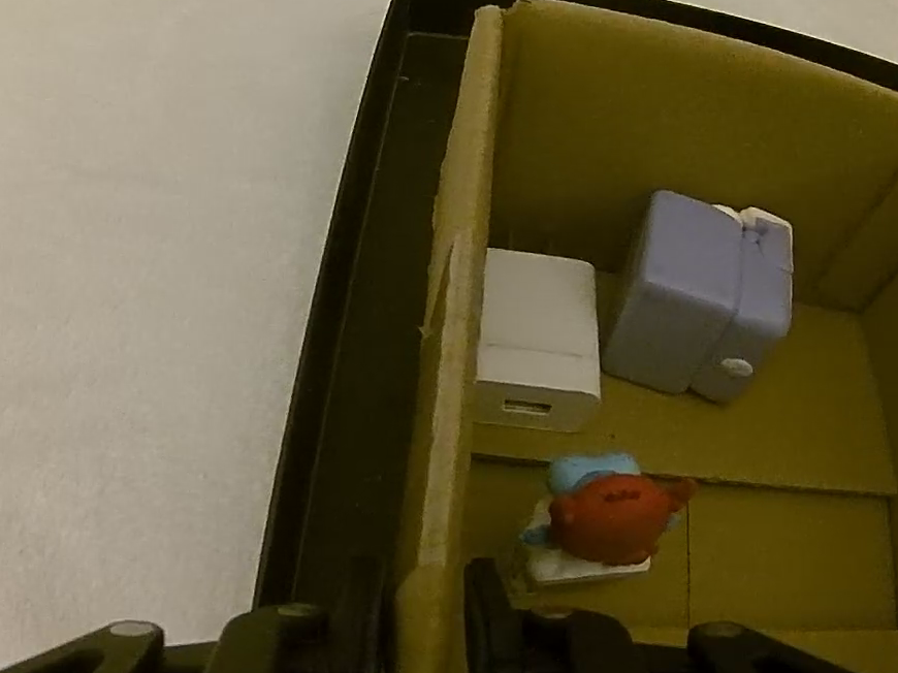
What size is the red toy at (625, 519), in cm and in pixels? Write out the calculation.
Physical span ~ 2.7 cm
Edges: (550, 519), (671, 519)
Span in pixels = 671 - 550 = 121 px
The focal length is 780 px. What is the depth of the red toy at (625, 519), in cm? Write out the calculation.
Depth = focal length * physical span / span in pixels = 780 * 2.7 / 121 = 17.4 cm
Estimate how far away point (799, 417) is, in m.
0.225
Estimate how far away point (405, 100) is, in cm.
28.7
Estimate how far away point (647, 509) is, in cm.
15.8
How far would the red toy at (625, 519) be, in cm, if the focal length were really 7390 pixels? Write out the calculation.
Depth = focal length * physical span / span in pixels = 7390 * 2.7 / 121 = 164.9 cm
